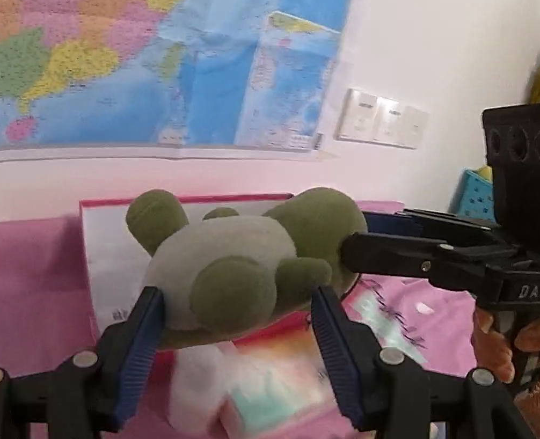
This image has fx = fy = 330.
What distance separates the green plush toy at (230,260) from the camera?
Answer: 11.9cm
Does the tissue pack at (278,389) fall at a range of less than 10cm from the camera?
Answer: nope
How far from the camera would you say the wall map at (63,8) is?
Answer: 22.9cm
